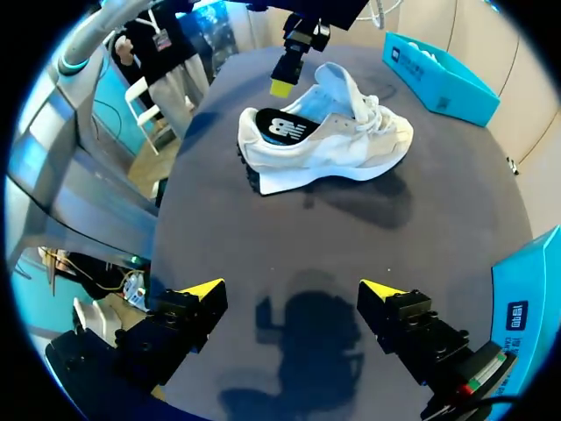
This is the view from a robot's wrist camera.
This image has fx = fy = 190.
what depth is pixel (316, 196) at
27.4 cm
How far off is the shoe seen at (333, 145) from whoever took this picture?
20.9 cm
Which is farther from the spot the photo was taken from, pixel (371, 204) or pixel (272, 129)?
Pixel (371, 204)
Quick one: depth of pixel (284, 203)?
27.6 cm
